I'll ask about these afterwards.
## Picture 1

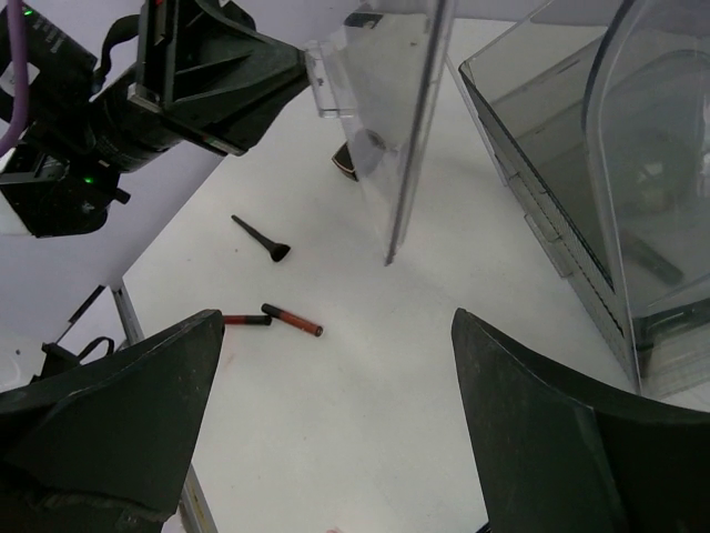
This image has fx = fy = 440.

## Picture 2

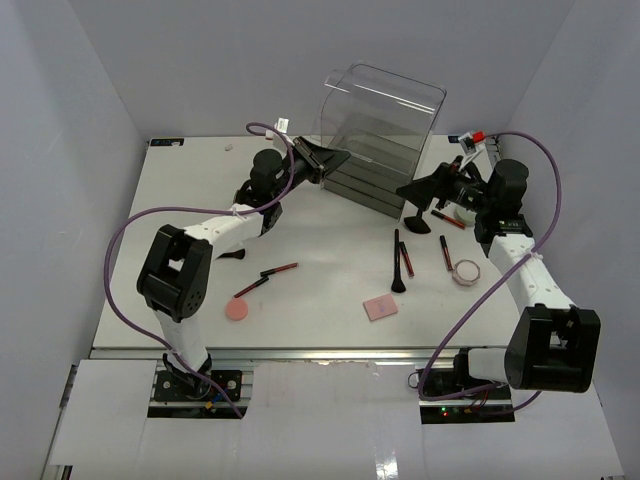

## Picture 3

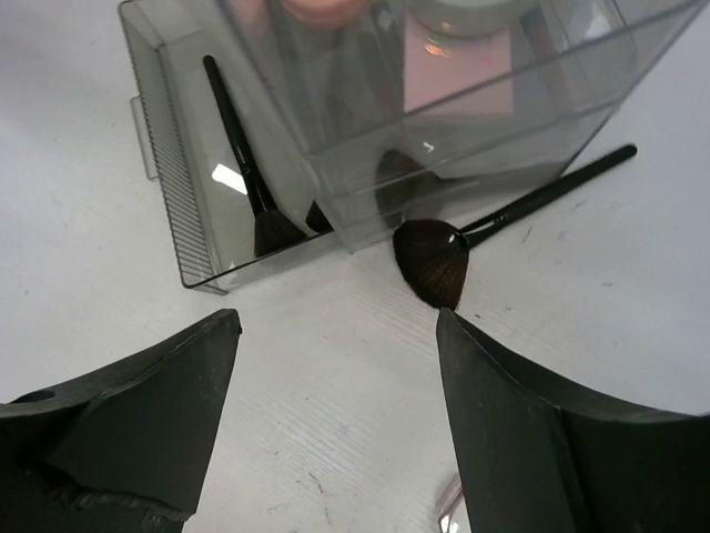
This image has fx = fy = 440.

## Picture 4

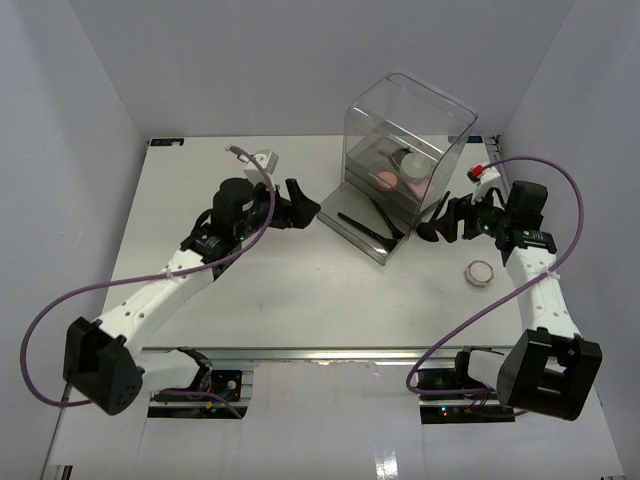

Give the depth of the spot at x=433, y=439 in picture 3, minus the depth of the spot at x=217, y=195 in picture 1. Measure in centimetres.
-50.5 centimetres
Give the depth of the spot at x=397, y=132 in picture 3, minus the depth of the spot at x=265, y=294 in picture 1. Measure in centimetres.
-40.3 centimetres
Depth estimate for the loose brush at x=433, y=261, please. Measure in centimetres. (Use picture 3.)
30.7 centimetres
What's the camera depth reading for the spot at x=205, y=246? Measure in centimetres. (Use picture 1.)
73.3 centimetres
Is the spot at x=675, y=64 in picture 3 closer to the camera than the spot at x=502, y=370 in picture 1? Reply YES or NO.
NO
